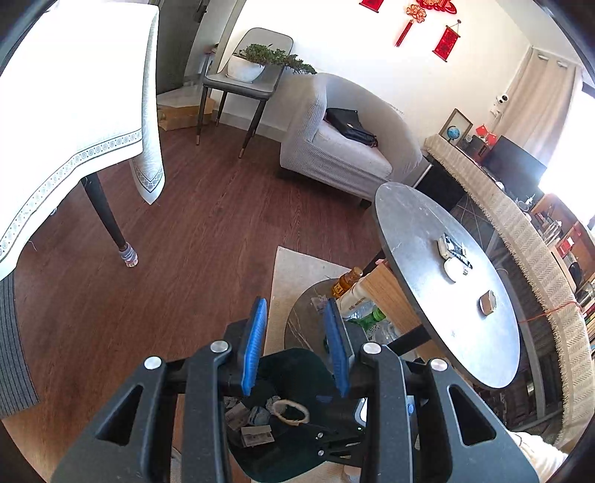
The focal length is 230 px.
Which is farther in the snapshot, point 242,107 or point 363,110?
point 242,107

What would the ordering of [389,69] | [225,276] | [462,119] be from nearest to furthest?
[225,276]
[389,69]
[462,119]

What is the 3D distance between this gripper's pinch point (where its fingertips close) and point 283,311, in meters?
0.647

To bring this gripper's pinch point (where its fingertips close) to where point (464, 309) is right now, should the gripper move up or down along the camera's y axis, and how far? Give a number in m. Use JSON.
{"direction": "down", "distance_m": 0.059}

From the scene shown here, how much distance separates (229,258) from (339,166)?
73.5cm

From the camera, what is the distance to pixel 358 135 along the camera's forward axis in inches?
46.59

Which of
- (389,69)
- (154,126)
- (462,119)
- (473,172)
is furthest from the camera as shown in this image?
(462,119)

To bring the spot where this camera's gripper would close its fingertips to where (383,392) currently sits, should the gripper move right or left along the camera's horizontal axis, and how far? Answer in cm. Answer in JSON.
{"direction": "right", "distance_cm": 2.7}

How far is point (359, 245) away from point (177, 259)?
0.870 m

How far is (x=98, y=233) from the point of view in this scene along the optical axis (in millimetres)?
617

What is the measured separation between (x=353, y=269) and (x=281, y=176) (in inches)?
34.19

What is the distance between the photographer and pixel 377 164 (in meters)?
1.129

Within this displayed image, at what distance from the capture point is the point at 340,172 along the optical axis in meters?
1.168

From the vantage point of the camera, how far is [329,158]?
109.9cm

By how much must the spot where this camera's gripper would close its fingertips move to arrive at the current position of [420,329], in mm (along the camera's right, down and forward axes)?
(172, 80, 136)

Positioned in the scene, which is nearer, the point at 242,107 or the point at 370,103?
the point at 370,103

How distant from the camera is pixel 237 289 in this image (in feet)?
2.426

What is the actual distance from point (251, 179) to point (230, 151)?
31.5 centimetres

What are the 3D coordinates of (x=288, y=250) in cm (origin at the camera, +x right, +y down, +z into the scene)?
(-2.9, 1.7, 94.4)

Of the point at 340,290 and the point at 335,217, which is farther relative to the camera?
the point at 335,217

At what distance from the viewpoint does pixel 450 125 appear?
1364 millimetres

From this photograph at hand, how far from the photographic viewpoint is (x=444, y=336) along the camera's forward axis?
0.683 feet

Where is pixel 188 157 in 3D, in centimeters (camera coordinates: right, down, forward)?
(-59.4, -49.4, 110.6)

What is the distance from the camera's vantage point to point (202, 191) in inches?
38.35

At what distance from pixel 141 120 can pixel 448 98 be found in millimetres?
2004

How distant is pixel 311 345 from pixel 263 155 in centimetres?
123.7

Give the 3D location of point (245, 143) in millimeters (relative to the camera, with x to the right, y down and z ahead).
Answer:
(-295, -610, 1237)
